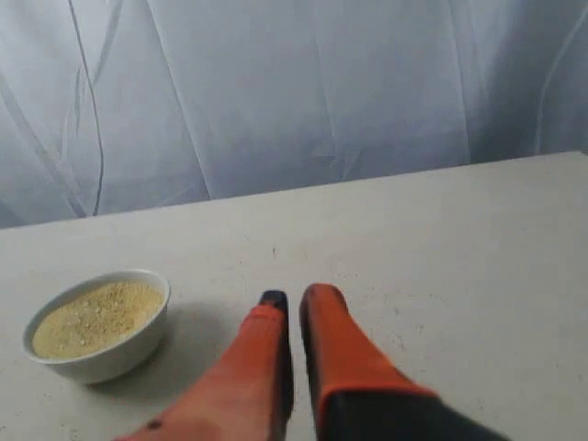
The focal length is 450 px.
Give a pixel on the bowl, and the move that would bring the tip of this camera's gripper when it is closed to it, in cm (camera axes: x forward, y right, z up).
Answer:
[110,356], offset (23.9, -14.3, -8.9)

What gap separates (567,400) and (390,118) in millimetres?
541

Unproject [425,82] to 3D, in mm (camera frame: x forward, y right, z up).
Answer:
(742, 217, 195)

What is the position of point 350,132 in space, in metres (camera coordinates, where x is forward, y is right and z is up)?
(0.790, 0.101, 0.121)

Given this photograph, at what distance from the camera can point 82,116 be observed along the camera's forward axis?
2.703 ft

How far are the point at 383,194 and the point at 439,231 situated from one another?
0.13 m

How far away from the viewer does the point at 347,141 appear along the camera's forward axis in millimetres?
798

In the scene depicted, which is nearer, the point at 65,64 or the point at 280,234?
the point at 280,234

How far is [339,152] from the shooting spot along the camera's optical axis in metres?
0.81

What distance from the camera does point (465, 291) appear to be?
429 millimetres

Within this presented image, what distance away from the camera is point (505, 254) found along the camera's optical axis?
1.546 feet

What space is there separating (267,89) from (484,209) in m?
0.40

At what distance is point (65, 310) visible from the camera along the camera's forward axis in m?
0.43

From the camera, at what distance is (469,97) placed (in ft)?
2.45

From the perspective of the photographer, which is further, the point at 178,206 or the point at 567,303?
the point at 178,206

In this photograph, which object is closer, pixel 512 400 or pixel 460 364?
pixel 512 400

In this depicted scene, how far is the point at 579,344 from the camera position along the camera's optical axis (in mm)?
350

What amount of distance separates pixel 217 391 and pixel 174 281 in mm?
480
